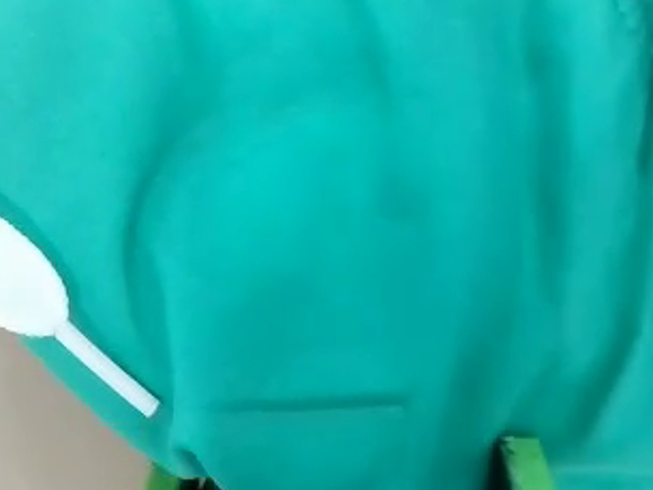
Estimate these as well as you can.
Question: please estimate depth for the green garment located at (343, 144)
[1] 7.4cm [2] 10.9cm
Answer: [2] 10.9cm

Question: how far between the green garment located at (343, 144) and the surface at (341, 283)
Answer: 2.0cm.

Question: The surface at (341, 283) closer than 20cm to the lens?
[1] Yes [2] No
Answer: [1] Yes

